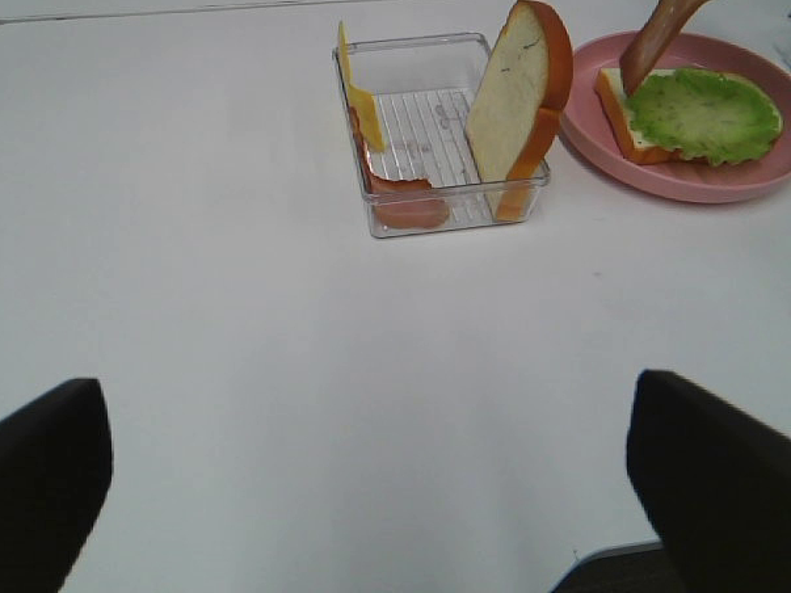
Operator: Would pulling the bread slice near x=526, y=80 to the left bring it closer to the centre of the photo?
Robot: Yes.
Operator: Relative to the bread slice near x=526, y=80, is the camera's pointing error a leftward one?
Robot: Yes.
